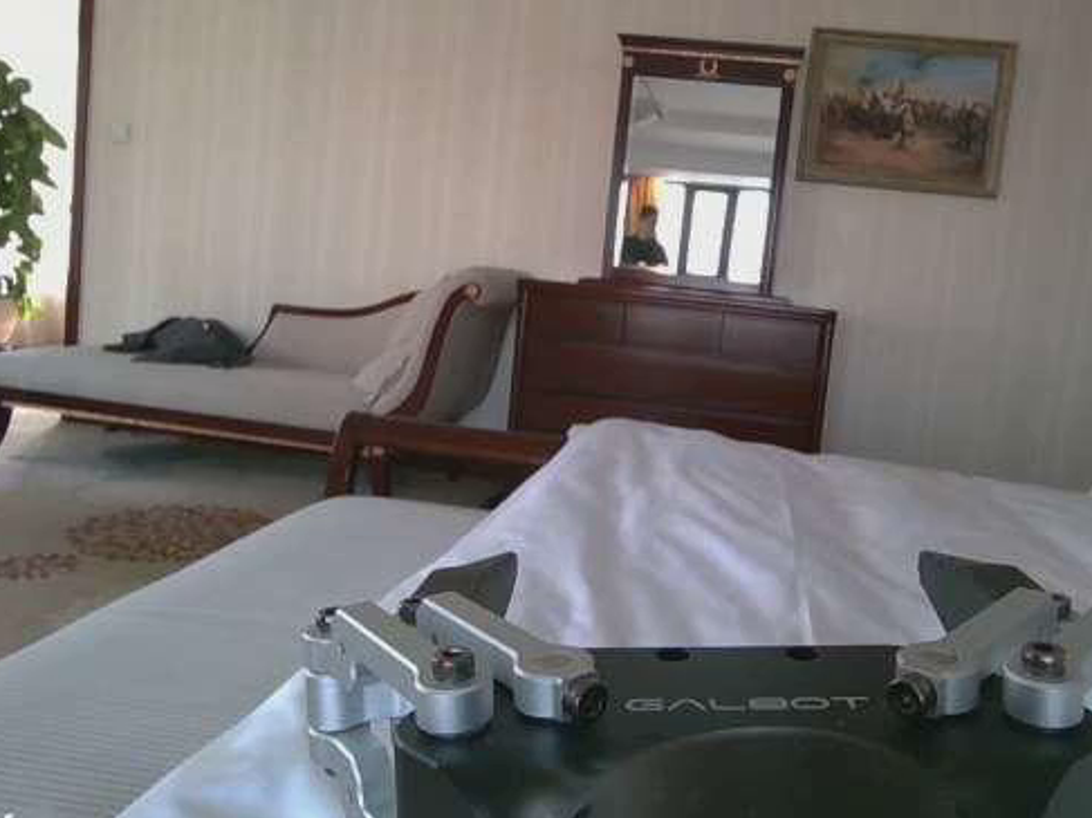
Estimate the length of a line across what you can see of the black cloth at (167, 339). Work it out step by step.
Actual size ~ 49.6 cm
Endpoints: (122, 336), (243, 344)
Apparent size = sqrt((243 - 122)**2 + (344 - 336)**2) = 121 px
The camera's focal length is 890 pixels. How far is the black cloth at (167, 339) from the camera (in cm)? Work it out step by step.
Depth = focal length * actual size / apparent size = 890 * 49.6 / 121 = 364.8 cm
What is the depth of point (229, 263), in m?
3.822
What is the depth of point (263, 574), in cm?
124.6
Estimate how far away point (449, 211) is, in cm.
371.9
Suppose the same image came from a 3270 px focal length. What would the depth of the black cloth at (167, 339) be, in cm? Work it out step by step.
Depth = focal length * actual size / apparent size = 3270 * 49.6 / 121 = 1340.4 cm
